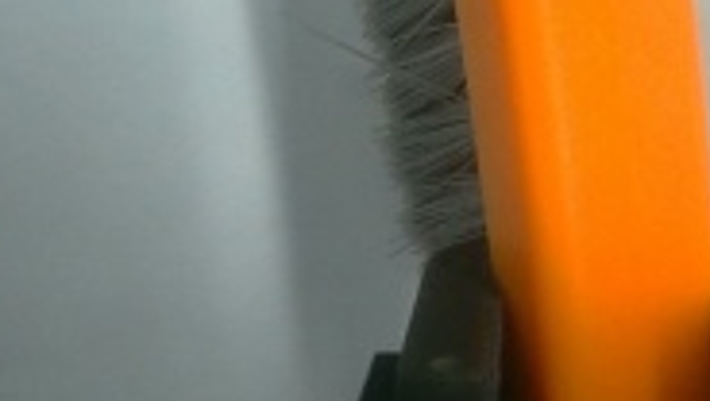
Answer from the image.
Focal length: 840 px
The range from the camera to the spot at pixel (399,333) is 0.149 m.
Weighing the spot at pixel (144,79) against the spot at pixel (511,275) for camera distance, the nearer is the spot at pixel (511,275).
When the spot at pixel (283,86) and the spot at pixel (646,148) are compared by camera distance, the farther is the spot at pixel (283,86).
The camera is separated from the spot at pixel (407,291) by 0.151 m.
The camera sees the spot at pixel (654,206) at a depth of 0.080 m.
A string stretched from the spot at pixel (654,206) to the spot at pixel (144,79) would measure 0.103 m.
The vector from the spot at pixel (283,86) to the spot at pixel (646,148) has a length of 0.088 m.
